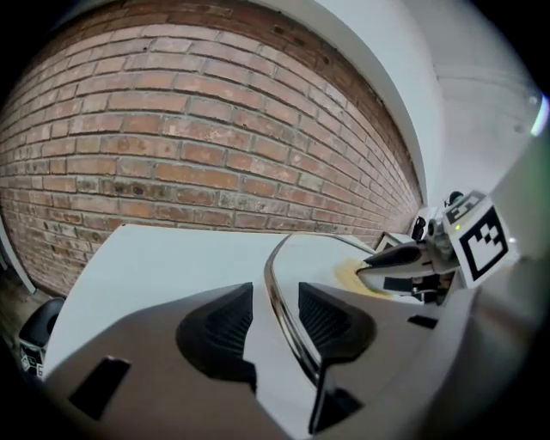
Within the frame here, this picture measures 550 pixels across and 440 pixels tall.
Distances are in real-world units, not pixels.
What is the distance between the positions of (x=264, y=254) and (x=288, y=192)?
25.7 cm

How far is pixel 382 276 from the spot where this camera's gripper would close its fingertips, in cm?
12.8

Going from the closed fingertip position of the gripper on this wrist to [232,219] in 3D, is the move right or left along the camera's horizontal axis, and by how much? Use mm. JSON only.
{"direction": "left", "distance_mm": 144}

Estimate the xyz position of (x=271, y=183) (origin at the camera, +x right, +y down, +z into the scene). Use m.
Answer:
(-0.007, -0.119, 0.408)

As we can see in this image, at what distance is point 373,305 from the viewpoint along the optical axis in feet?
0.143

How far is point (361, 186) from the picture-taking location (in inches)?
23.69

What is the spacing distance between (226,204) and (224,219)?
5.2cm

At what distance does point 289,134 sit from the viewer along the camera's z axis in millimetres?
357

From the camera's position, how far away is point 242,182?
371mm

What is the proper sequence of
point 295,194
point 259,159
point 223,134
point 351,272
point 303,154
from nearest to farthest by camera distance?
1. point 351,272
2. point 223,134
3. point 259,159
4. point 303,154
5. point 295,194

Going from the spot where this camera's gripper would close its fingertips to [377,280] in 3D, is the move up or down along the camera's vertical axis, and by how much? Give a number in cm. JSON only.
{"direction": "down", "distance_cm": 2.4}

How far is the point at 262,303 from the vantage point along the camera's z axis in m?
0.170

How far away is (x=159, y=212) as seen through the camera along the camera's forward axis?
0.999ft

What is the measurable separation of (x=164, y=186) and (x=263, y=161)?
0.950 ft

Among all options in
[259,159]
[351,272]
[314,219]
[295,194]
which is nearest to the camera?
[351,272]

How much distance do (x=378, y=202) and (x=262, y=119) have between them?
0.905m

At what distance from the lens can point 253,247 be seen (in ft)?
0.907

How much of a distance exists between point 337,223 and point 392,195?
0.692 meters

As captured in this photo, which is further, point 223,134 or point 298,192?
point 298,192

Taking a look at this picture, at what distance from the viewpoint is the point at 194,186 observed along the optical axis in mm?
320

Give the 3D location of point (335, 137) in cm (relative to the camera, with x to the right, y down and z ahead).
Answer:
(23.3, -31.8, 41.9)

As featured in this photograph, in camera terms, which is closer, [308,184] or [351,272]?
[351,272]

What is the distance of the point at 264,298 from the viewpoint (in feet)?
0.586

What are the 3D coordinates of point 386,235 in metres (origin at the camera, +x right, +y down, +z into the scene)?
(1.118, 0.156, 1.058)

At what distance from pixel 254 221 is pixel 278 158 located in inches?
8.68

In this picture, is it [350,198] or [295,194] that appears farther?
[350,198]

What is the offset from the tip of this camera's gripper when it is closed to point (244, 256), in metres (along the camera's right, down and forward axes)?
(-0.066, 0.018, 0.136)
